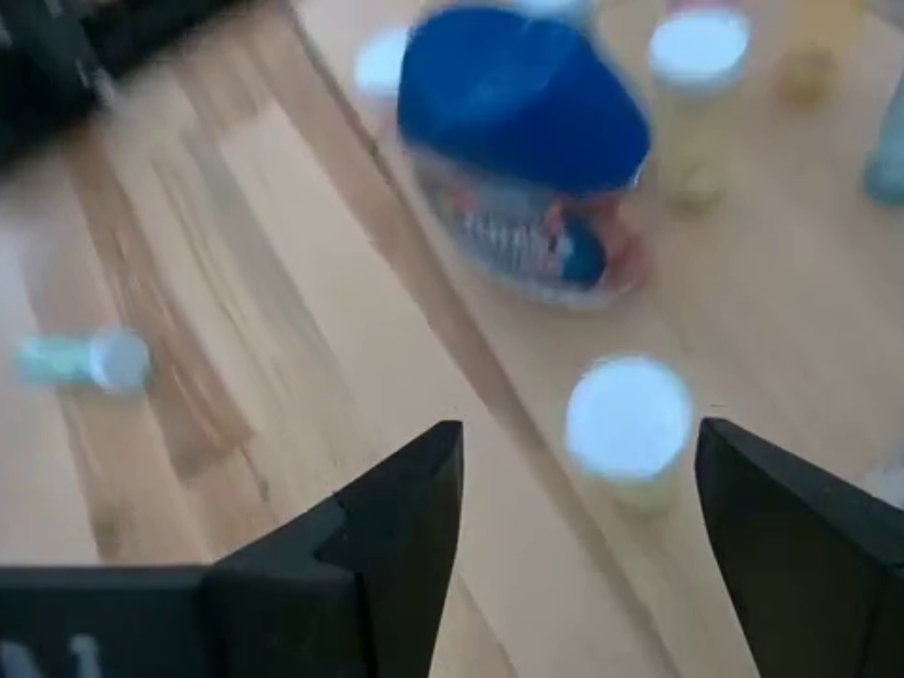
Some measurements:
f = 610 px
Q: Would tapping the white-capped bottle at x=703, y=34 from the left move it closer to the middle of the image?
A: no
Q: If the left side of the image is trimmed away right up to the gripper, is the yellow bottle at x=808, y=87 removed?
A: no
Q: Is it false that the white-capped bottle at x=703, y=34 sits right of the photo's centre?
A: no
